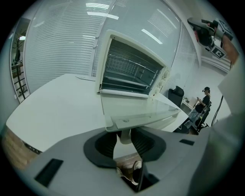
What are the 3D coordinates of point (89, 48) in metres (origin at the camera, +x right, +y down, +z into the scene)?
(-0.297, -0.442, 0.377)

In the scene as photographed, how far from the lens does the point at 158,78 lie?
1.049ft

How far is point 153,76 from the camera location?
0.35 m

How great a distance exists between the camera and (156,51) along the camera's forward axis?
1.759 ft

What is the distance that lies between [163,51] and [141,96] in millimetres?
776

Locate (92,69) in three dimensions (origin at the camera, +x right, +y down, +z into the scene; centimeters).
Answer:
(-29.2, -26.4, 48.2)

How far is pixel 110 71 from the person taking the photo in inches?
16.94

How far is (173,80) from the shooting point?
2.860ft

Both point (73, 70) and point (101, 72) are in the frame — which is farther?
point (73, 70)

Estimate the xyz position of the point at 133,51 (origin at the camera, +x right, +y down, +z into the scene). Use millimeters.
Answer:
(48, -208, 218)

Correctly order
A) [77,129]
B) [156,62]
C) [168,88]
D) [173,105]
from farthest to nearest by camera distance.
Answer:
[168,88] → [173,105] → [156,62] → [77,129]

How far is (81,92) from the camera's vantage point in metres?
0.25

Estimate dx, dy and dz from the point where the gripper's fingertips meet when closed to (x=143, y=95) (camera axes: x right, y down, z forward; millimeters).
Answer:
(130, -69, 254)

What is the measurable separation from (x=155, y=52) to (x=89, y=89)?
0.82 m

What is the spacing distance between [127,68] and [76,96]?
0.43 m

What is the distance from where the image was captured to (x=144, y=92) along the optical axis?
1.366 ft

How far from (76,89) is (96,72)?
1.086ft

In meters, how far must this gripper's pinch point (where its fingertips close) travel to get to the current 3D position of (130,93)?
0.23

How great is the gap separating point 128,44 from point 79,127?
12.64 inches

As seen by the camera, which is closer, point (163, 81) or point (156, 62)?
point (156, 62)

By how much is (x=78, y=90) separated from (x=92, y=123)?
20.9 cm

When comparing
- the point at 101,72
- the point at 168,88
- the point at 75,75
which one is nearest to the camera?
the point at 101,72

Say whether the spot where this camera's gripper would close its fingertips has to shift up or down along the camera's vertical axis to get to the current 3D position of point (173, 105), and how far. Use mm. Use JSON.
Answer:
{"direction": "down", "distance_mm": 38}

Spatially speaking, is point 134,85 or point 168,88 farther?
point 168,88

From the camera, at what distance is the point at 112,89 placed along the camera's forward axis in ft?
0.93

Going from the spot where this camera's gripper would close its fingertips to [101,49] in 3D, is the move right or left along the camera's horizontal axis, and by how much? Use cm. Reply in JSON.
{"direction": "left", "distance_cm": 8.1}

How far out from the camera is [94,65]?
474 millimetres
